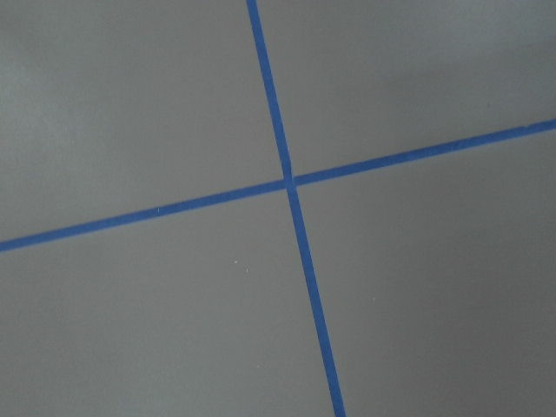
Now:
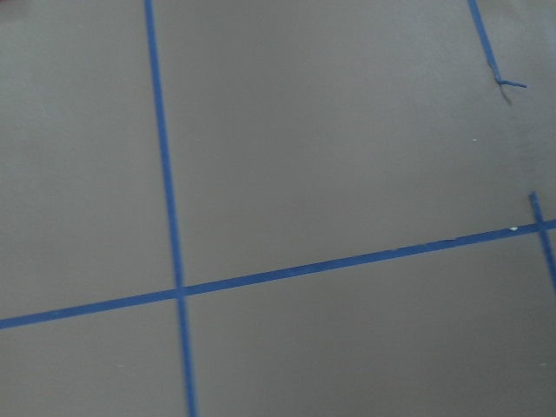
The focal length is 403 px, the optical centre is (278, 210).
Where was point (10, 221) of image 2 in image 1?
[99, 115]
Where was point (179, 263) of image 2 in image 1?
[285, 152]
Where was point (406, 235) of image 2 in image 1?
[537, 110]
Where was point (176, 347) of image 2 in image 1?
[290, 240]
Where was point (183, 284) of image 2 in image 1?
[292, 174]
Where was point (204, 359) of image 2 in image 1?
[320, 250]
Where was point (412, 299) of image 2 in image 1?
[545, 179]
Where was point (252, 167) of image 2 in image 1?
[359, 42]
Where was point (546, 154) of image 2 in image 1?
out of view
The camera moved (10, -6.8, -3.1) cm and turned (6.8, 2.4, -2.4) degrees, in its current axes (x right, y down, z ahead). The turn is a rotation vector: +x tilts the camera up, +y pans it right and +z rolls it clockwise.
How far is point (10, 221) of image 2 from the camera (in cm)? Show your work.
Match in image 1: (99, 115)
Lens distortion: small
Corrected for the turn = (99, 115) rotated by (-6.8, -2.4, 2.4) degrees = (86, 155)
Parallax in x = 86 − 10 = 76 px
Pixels from centre = 86 − 278 = -192 px
Depth = (focal length × move right − pixels from centre × move ahead) / parallax = (403 × 10 − (-192) × (-3.1)) / 76 = (4030 − 595.2) / 76 = 3434.8 / 76 = 45.2 cm
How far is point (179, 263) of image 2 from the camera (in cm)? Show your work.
Match in image 1: (285, 152)
Lens distortion: small
Corrected for the turn = (285, 152) rotated by (-6.8, -2.4, 2.4) degrees = (270, 200)
Parallax in x = 270 − 179 = 91 px
Pixels from centre = 270 − 278 = -8 px
Depth = (focal length × move right − pixels from centre × move ahead) / parallax = (403 × 10 − (-8) × (-3.1)) / 91 = (4030 − 24.8) / 91 = 4005.2 / 91 = 44.0 cm
